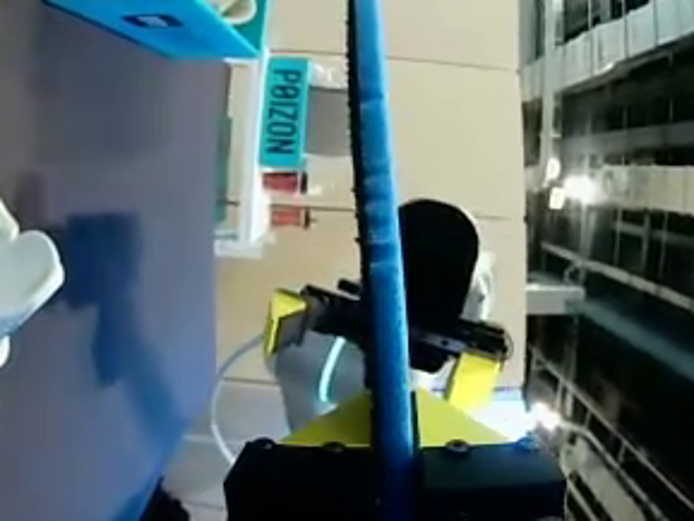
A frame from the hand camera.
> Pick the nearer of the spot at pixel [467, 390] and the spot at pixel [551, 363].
spot at pixel [467, 390]
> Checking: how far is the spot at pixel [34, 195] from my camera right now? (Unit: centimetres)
39
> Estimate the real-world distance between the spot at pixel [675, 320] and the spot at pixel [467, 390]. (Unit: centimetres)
615
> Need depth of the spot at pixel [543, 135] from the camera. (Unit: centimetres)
737
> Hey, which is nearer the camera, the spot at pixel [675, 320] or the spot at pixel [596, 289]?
spot at pixel [675, 320]
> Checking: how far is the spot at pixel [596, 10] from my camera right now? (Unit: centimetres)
612
